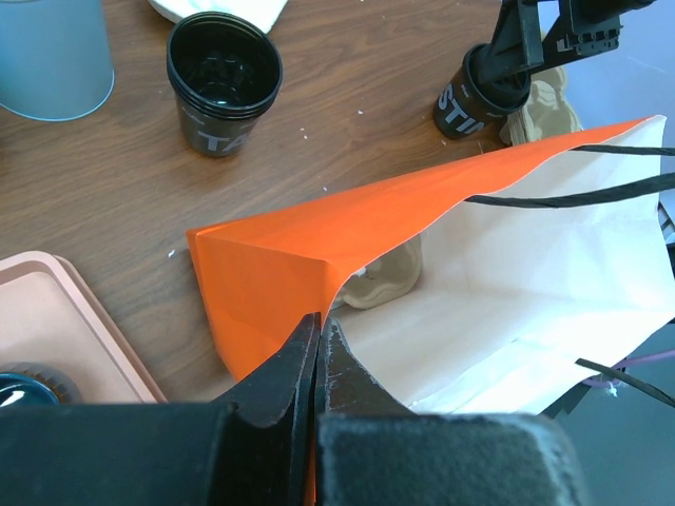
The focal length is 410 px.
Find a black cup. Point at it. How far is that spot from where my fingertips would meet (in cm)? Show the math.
Where the fingertips would meet: pixel (321, 324), depth ~ 14.8 cm
Black cup: pixel (224, 63), depth ~ 37.3 cm
Ahead = object depth - fingertip depth = 37.3 - 14.8 = 22.5 cm
Right of the fingertips ~ -10.2 cm
Down from the fingertips ~ -20.0 cm
Distance = sqrt(ahead**2 + right**2 + down**2) = sqrt(22.5**2 + (-10.2)**2 + (-20.0)**2) = 31.8 cm
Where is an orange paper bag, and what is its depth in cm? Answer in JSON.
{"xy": [490, 260], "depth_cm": 34.8}
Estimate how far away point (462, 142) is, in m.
0.55
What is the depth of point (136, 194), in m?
0.38
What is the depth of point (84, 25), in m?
0.30
